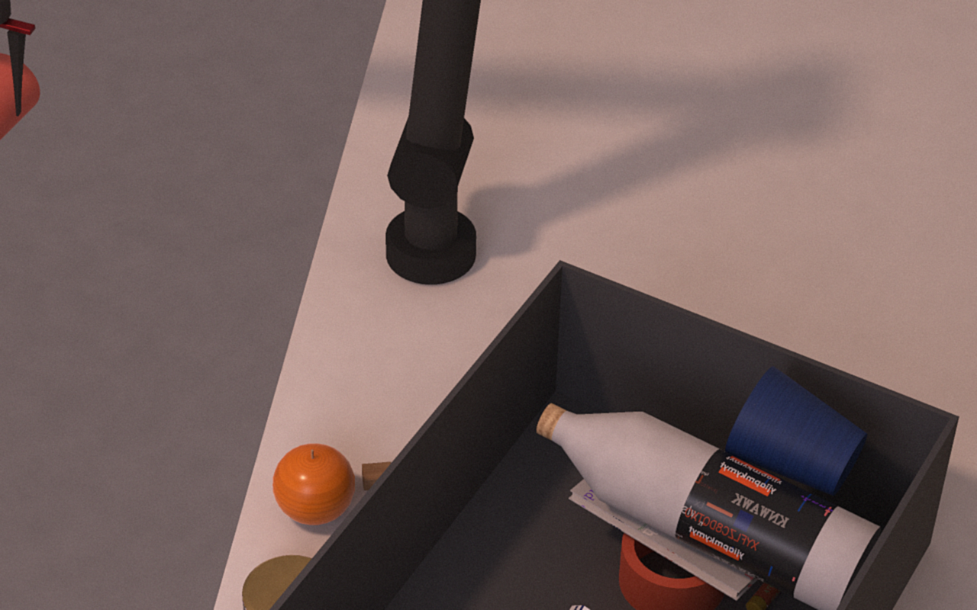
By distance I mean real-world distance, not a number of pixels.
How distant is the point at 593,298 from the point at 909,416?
1.042 feet

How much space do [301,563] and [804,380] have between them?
0.483m

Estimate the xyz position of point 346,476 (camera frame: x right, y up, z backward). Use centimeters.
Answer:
(-13.1, -15.8, -211.2)

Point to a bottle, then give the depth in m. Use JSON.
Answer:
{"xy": [716, 502], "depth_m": 1.981}

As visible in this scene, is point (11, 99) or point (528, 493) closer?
point (528, 493)

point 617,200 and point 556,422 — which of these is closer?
point 556,422

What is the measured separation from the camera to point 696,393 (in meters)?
2.169

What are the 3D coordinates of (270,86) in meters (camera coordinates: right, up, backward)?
(-0.386, 0.387, -4.071)

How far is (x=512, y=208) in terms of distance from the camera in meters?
2.477

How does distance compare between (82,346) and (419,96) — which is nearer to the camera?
(419,96)

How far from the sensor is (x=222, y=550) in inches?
129.31

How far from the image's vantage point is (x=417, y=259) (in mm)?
2363

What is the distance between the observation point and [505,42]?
269.4cm

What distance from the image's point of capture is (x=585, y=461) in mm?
2031

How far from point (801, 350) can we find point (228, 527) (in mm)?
1241

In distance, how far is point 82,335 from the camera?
11.817ft

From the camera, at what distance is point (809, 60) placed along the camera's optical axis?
105.44 inches

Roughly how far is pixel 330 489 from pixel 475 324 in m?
0.315
